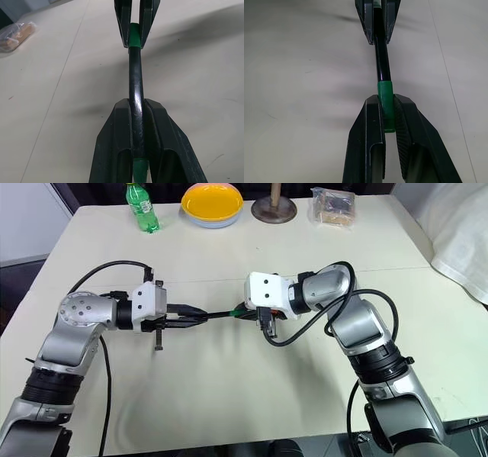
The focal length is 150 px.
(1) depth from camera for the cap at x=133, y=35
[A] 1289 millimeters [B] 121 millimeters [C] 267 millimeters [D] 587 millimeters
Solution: [B]
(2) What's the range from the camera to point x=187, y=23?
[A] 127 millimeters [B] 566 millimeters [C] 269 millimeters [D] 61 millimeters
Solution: [C]
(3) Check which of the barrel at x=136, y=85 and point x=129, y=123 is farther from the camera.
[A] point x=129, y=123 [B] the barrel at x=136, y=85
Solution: [B]
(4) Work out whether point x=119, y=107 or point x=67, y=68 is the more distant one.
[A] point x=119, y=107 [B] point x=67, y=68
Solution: [B]
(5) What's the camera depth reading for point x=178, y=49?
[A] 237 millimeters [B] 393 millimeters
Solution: [A]
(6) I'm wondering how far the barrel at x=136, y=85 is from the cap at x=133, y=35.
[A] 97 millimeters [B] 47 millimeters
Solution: [B]
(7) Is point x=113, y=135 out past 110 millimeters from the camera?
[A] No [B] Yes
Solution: [A]
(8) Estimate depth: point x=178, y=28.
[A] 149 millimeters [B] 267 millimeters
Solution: [B]
